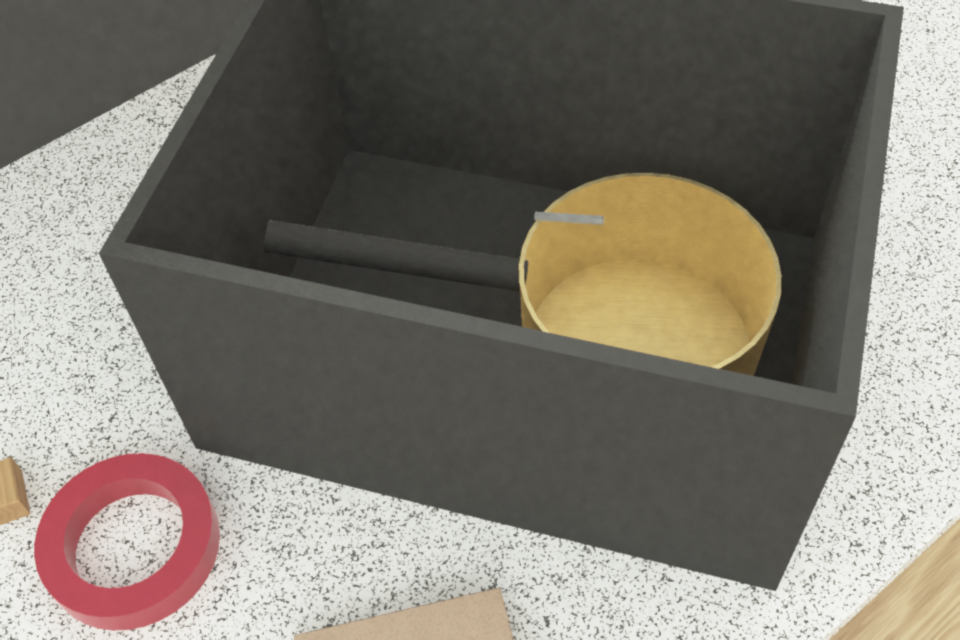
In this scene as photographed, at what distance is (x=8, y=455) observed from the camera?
807mm

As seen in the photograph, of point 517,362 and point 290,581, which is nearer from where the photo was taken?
point 517,362

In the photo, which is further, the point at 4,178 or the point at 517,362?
the point at 4,178

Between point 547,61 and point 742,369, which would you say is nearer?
point 742,369

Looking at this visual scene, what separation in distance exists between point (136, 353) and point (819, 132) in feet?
1.685

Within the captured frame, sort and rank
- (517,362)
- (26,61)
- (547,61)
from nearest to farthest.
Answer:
(517,362)
(547,61)
(26,61)

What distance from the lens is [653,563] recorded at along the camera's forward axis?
744mm

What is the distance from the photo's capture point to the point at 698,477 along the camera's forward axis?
64.0cm

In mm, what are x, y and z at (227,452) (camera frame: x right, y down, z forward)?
(-173, 91, 795)

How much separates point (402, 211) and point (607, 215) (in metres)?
0.175

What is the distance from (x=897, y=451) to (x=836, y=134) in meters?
0.220

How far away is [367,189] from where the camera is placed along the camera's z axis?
931 millimetres

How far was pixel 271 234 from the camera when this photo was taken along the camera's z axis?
748 mm

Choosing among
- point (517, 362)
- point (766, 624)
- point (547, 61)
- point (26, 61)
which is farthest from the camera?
point (26, 61)

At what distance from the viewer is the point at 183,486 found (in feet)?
2.498

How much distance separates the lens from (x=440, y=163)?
36.94 inches

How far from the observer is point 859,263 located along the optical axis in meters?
0.602

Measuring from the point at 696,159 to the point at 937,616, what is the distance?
1062mm

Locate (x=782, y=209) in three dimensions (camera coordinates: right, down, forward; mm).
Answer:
(228, -83, 871)

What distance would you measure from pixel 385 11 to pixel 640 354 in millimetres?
371

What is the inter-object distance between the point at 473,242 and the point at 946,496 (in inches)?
15.06

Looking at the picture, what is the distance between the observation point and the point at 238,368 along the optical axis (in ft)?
2.257

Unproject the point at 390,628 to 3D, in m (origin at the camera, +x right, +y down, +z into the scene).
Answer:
(-0.054, 0.186, 0.699)
